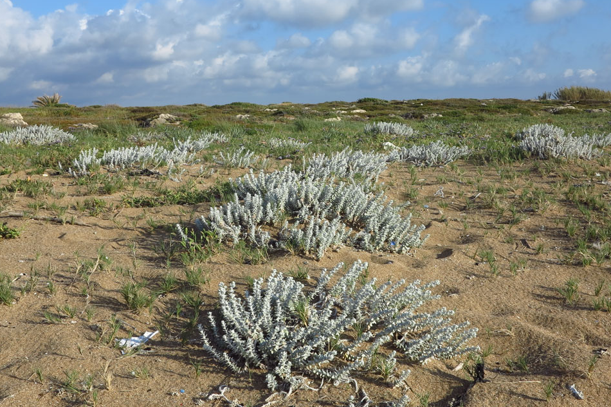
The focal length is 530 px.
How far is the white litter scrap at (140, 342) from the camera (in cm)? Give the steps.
Opposite edges: (120, 347), (156, 330)
Physical span ≈ 23.9 cm
Span in pixels = √((156 − 120)² + (347 − 330)²) = 40 px
Distance = focal length × physical span / span in pixels = 530 × 23.9 / 40 = 316.7 cm
